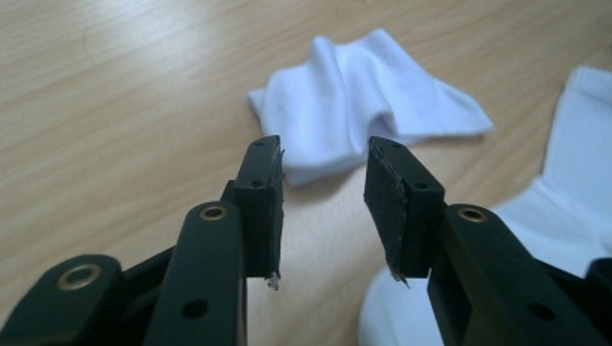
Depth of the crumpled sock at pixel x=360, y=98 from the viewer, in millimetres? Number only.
199
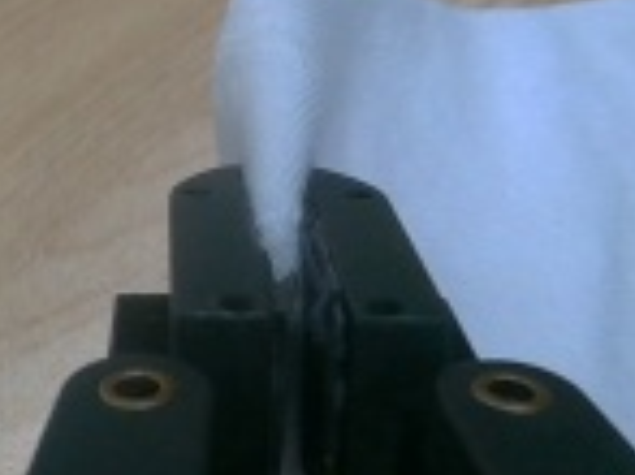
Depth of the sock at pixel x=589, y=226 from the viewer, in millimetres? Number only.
148
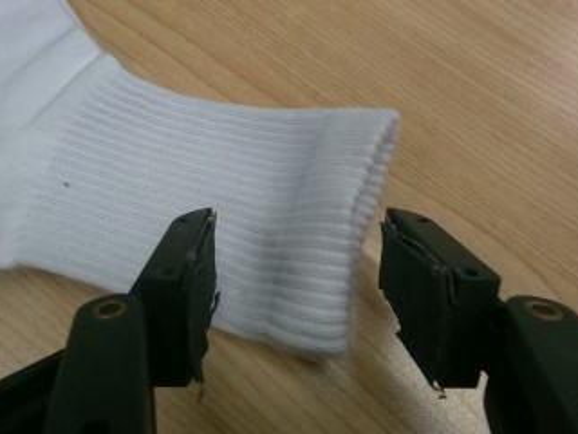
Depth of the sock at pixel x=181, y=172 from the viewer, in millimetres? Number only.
126
